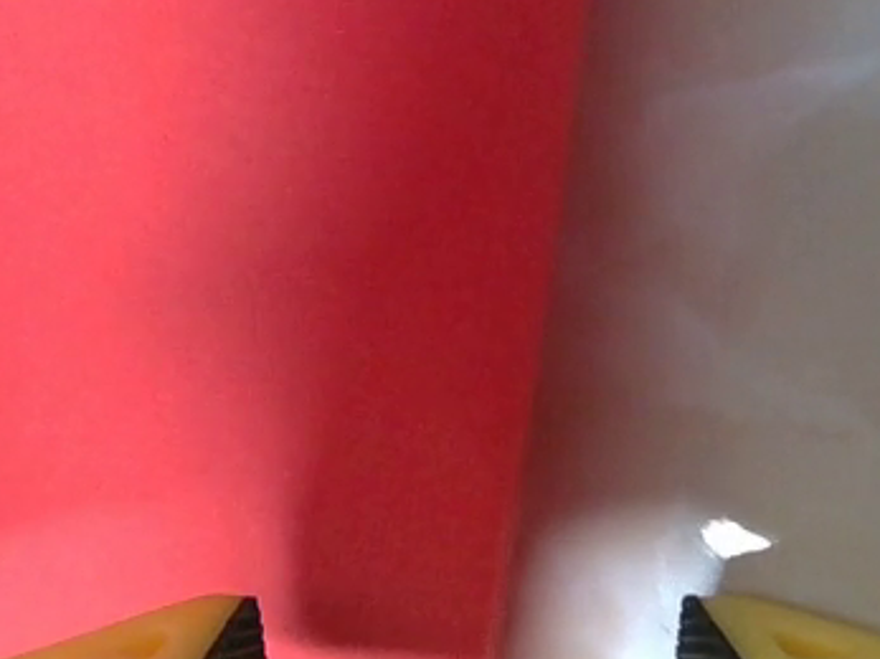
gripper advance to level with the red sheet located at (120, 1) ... 1.5 in.
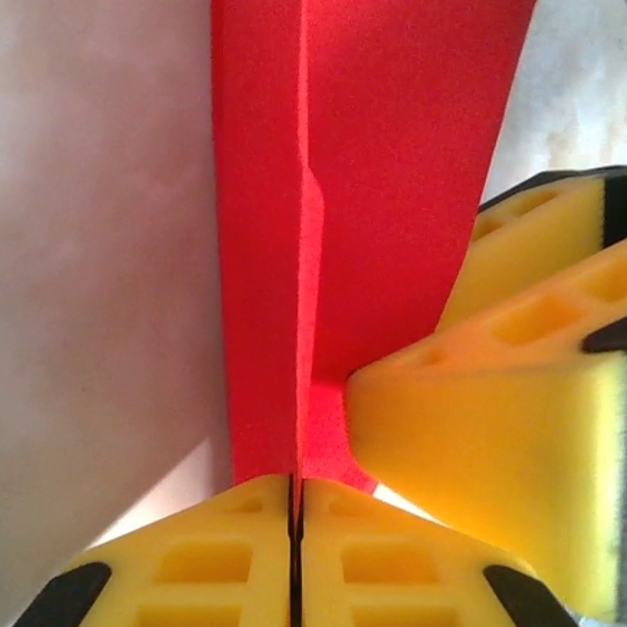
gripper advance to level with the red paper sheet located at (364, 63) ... 1.8 in.
